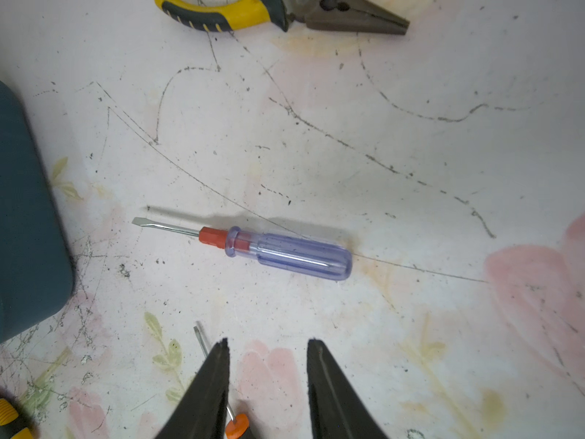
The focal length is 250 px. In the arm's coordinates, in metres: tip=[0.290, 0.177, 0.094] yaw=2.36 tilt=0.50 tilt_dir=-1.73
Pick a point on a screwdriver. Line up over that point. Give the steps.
Screwdriver: at (314, 258)
Spot straight below the gripper: (302, 285)
Gap right in the image ≈ 0.010 m
Gap up in the image ≈ 0.023 m
Image right, in the arm's axes = (cos(yaw), sin(yaw)) = (cos(2.36), sin(2.36)) = (-0.710, 0.704)
Image up, in the arm's axes = (-sin(yaw), cos(yaw)) = (-0.704, -0.710)
Move = gap right × image right + gap up × image up = 0.010 × (-0.710, 0.704) + 0.023 × (-0.704, -0.710) = (-0.023, -0.009) m
New position = tip + move = (0.290, 0.177) + (-0.023, -0.009) = (0.267, 0.168) m
Length of the move = √((-0.023)² + (-0.009)²) = 0.025 m
Lined up already (within 0.02 m)? 0.025 ≥ 0.02, so no
